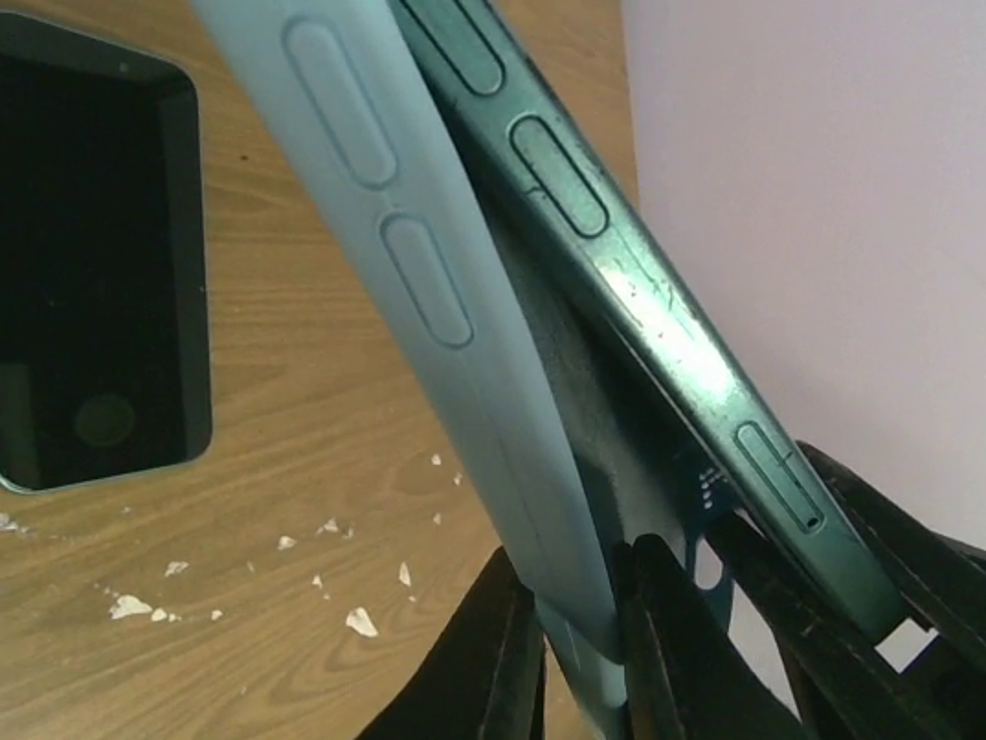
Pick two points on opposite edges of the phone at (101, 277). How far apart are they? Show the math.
True size ≈ 14.4 cm
Opposite edges: (101, 41), (101, 478)
Size in pixels = 478 - 41 = 437 px
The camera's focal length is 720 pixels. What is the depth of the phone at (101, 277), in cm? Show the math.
Depth = focal length · true size / size in pixels = 720 · 14.4 / 437 = 23.7 cm
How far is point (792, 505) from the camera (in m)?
0.08
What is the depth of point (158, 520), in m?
0.25
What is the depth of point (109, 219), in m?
0.24
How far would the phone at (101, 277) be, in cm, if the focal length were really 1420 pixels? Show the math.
Depth = focal length · true size / size in pixels = 1420 · 14.4 / 437 = 46.8 cm
